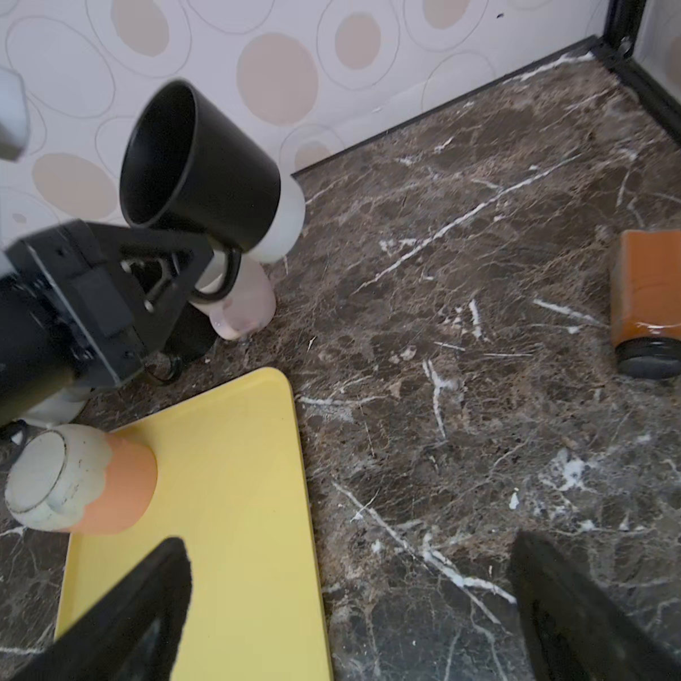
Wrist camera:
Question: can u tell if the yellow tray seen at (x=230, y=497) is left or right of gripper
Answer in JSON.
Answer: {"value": "left"}

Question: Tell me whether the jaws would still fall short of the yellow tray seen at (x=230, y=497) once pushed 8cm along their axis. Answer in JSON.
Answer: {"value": true}

